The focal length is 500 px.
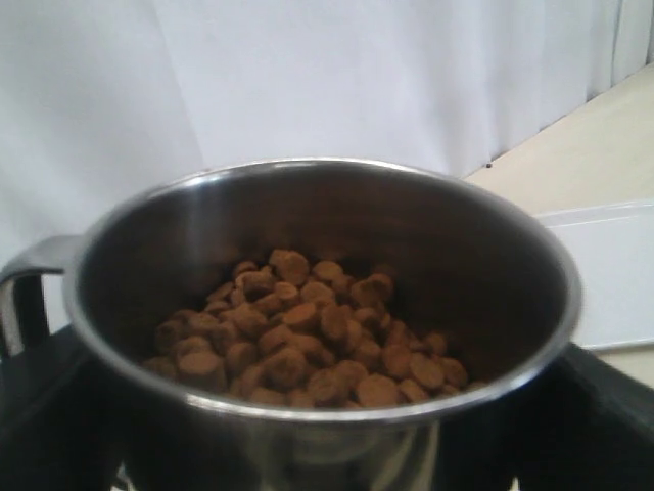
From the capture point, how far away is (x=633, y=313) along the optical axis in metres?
0.441

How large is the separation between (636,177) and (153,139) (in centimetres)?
55.2

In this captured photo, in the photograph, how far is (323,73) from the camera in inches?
19.40

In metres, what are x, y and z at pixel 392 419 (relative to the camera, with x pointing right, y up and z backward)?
(0.009, -0.025, -0.065)

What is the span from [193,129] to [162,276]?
0.329m

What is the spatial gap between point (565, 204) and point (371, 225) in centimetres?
53.2

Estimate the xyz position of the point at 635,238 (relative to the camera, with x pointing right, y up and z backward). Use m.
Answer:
(0.316, -0.017, -0.519)

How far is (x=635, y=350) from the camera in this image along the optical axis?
0.413 m

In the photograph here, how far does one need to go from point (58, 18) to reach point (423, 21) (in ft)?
1.188

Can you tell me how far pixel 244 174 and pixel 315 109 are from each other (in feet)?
1.243

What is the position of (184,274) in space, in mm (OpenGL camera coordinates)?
(-36, -13, -128)

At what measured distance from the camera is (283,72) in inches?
18.35

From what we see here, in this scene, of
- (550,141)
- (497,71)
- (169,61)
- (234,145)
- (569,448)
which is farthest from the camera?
(550,141)

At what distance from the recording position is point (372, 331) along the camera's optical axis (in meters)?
0.108

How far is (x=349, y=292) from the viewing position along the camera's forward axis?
124mm

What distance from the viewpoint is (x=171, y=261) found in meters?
0.125

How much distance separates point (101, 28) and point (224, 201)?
0.985ft

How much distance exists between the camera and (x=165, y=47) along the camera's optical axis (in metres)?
0.396

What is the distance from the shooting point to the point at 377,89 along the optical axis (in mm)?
541

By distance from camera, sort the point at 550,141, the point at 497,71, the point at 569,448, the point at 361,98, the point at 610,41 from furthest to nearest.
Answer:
the point at 610,41 → the point at 550,141 → the point at 497,71 → the point at 361,98 → the point at 569,448

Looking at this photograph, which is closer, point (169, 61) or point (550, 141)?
point (169, 61)

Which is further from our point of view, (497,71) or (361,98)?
(497,71)

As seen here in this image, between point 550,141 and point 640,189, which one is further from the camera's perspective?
point 550,141
